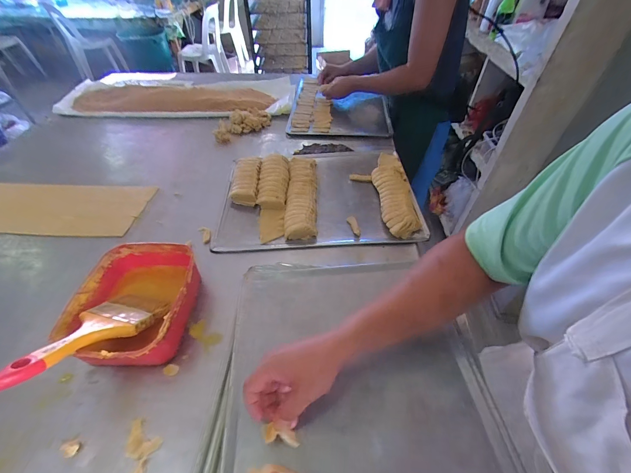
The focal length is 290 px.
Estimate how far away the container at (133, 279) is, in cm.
47.9
